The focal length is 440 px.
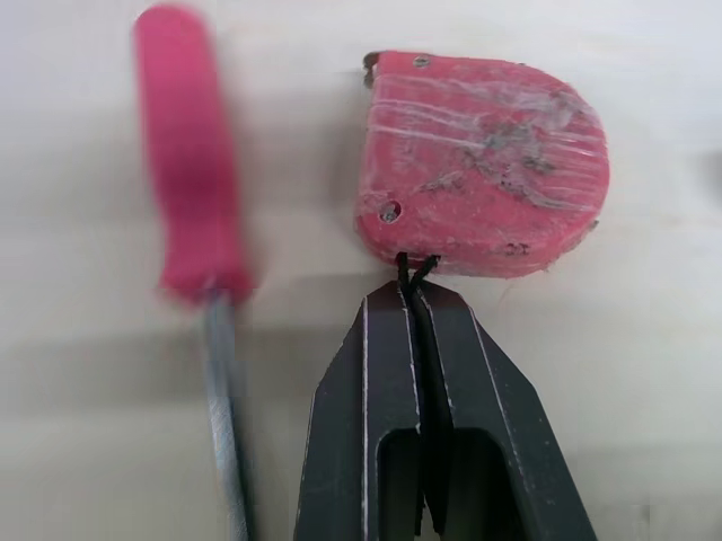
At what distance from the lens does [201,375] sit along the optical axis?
0.097 meters

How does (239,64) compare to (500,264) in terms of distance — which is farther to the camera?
(239,64)

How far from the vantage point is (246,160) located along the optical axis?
0.121 metres

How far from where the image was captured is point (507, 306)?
0.107 metres

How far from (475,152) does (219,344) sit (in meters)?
0.072

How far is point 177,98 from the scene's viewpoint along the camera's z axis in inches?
4.95

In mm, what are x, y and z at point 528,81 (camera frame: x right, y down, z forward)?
(41, -45, 107)

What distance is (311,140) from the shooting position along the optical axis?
0.125m

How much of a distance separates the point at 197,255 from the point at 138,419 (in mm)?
38

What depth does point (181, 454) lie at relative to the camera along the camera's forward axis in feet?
0.291

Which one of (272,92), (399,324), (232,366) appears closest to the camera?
(399,324)

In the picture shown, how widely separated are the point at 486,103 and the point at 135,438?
0.107 m

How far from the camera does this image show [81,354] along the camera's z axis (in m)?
0.101

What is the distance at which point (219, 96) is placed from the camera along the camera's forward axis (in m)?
0.130

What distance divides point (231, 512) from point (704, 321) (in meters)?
0.116

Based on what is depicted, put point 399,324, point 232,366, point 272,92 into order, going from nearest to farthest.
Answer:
point 399,324 → point 232,366 → point 272,92

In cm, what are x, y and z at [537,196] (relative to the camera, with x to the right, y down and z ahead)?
(3.8, -1.6, 9.6)

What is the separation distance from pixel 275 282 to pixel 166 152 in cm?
4.8

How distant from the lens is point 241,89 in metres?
0.134

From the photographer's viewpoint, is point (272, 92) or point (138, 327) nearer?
point (138, 327)

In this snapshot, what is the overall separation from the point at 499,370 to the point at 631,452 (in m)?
0.050

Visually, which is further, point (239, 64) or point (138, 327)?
point (239, 64)

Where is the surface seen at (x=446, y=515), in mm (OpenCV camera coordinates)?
(12, 35, 62)
